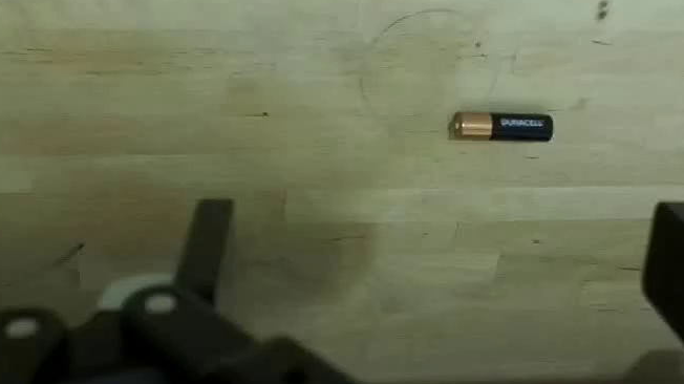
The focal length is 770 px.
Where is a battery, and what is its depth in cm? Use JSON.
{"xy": [476, 126], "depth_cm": 39.5}
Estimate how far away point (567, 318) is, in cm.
48.5
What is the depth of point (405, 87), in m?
0.386
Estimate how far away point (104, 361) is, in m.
0.111
